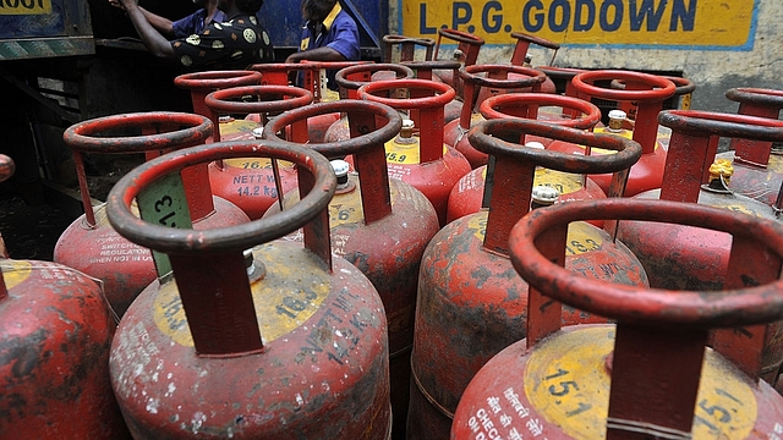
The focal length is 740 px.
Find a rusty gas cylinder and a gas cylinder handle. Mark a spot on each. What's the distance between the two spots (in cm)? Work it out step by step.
Rusty gas cylinder: at (96, 227), depth ≈ 114.9 cm
Gas cylinder handle: at (224, 246), depth ≈ 72.1 cm
Difference across the image ≈ 29.5 cm
Depth difference = 114.9 - 72.1 = 42.8 cm
Straight-line distance = sqrt(difference across the image^2 + depth difference^2) = sqrt(29.5^2 + 42.8^2) = 52.0 cm
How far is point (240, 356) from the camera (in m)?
0.821
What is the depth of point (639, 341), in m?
0.671
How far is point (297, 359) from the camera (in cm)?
83.2
